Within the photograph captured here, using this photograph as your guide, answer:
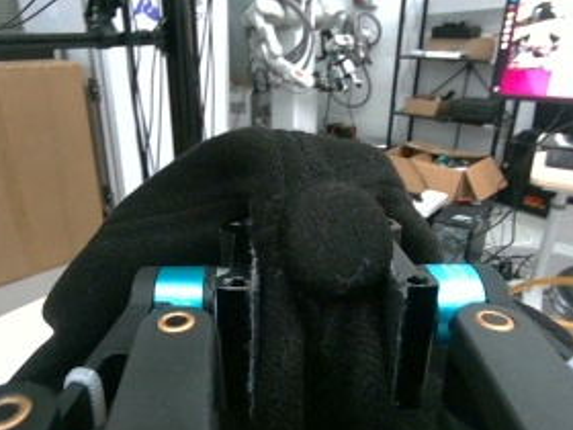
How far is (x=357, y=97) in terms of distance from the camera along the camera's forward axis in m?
3.340

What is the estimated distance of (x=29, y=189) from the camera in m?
1.735

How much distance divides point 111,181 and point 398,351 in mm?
2099

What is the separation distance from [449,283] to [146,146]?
52.42 inches

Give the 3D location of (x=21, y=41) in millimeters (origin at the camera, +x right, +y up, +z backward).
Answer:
(-659, 431, -1067)

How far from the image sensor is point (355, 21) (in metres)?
3.111

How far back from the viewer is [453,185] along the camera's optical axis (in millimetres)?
2494

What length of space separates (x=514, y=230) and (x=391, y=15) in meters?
1.650

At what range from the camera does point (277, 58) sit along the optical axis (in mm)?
2672

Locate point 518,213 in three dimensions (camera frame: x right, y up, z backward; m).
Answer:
(1.364, 0.005, -2.698)

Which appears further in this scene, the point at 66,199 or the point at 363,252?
the point at 66,199

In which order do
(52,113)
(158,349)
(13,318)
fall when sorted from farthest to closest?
(52,113), (13,318), (158,349)

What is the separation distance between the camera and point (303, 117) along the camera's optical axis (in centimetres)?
308.0

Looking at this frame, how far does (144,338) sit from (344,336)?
0.041 m

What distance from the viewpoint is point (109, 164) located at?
77.61 inches

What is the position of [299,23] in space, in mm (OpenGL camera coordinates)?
(79, 1195, -2806)

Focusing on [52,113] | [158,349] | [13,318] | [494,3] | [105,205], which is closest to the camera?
[158,349]

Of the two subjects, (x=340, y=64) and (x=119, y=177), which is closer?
(x=119, y=177)

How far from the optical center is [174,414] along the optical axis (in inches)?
1.97

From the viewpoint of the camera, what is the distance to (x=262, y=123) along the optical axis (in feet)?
10.374

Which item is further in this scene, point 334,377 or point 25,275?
point 25,275

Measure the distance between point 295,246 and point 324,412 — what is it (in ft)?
0.107
